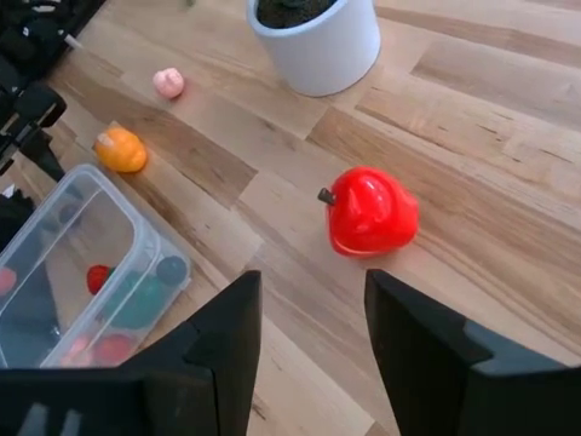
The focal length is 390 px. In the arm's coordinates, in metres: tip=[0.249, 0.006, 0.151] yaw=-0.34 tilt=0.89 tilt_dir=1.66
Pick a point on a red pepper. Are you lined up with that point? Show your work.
Red pepper: at (372, 212)
Where the gripper would land if it went straight down: (418, 348)
Error right in the picture ≈ -0.008 m
Error up in the picture ≈ 0.074 m
Picture right, in the arm's axes = (cos(yaw), sin(yaw)) = (cos(-0.34), sin(-0.34)) = (0.943, -0.333)
Picture up, in the arm's axes = (-sin(yaw), cos(yaw)) = (0.333, 0.943)
Move = error right × picture right + error up × picture up = -0.008 × (0.943, -0.333) + 0.074 × (0.333, 0.943) = (0.017, 0.072) m
New position = tip + move = (0.249, 0.006) + (0.017, 0.072) = (0.266, 0.078) m
Distance to move = √(0.017² + 0.072²) = 0.074 m
Lined up (within 0.02 m)? 0.074 ≥ 0.02, so no
